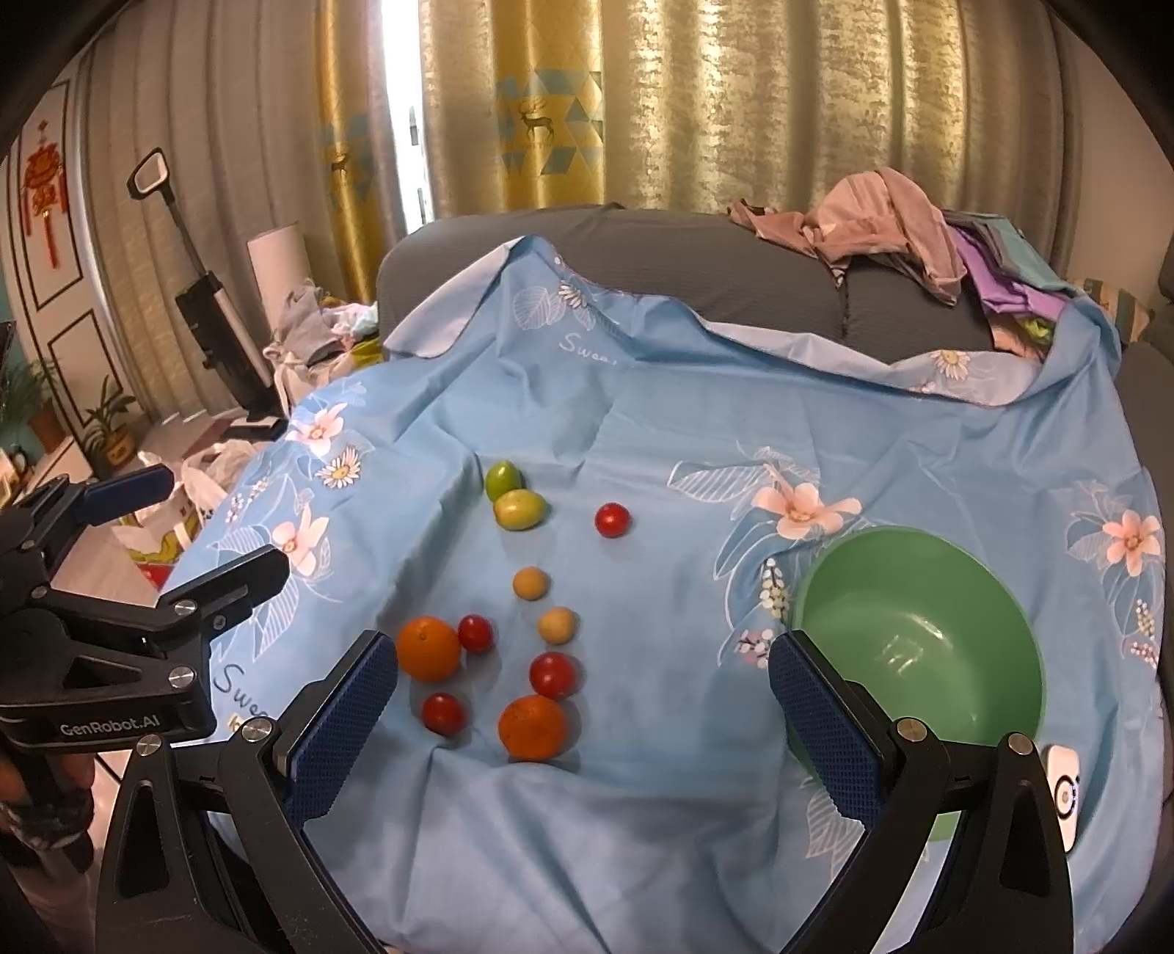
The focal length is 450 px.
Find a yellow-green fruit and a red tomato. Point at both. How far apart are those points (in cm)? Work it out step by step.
Yellow-green fruit: pixel (519, 508), depth: about 38.2 cm
Red tomato: pixel (552, 671), depth: about 27.5 cm
Offset across the image: about 10.9 cm
Depth offset = 38.2 - 27.5 = 10.7 cm
Distance = sqrt(offset across the image^2 + depth offset^2) = sqrt(10.9^2 + 10.7^2) = 15.3 cm
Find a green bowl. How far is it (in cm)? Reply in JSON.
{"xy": [899, 607], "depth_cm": 28.9}
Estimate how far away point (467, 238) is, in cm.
62.9
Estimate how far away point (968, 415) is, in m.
0.446
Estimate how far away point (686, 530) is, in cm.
38.4
